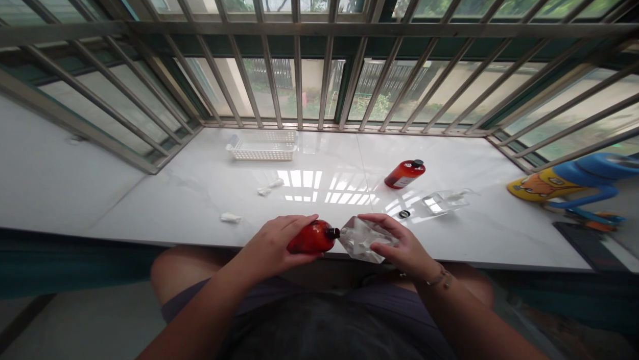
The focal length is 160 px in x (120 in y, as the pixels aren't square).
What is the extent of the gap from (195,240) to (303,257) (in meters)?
0.377

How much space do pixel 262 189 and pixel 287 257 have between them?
0.315 meters

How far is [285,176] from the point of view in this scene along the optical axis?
4.317 ft

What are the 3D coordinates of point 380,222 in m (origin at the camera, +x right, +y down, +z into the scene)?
(0.115, 0.106, 0.316)

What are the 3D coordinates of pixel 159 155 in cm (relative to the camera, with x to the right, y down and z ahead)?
(-65.3, -13.0, 58.5)

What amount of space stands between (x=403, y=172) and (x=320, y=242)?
0.381 metres

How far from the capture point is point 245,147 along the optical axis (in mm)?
690

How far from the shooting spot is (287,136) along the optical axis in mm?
668

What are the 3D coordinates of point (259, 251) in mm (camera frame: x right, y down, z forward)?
(-97, 153, 250)

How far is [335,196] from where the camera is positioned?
2.116 meters

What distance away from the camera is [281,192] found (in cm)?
156.0

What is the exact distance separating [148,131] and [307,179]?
54.71 inches

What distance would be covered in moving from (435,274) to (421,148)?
0.813m

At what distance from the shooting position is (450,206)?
19.36 inches

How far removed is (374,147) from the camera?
2.860 ft

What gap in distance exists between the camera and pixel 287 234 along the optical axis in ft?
0.867

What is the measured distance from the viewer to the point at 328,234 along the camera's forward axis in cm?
28.2
